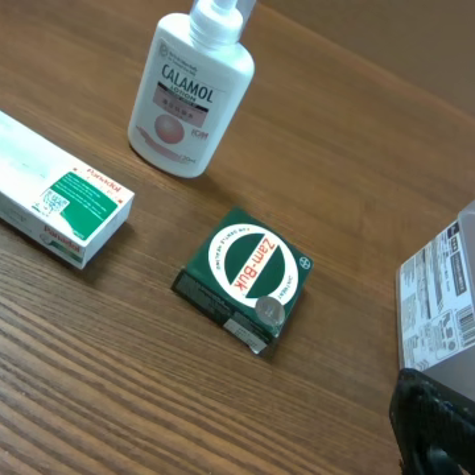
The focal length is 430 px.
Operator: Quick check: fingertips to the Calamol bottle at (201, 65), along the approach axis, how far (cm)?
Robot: Roughly 18.7 cm ahead of the tips.
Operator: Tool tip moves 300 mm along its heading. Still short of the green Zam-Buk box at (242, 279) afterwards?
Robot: No
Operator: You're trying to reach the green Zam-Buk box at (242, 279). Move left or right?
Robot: That's right.
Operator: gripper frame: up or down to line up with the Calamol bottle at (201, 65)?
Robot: In gripper coordinates, pointing straight at the Calamol bottle at (201, 65) requires the gripper to move up.
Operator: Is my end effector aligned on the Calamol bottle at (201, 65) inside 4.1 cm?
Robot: No
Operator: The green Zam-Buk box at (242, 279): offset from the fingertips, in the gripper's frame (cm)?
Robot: Move the gripper 3.0 cm right, 5.4 cm down and 13.5 cm forward.
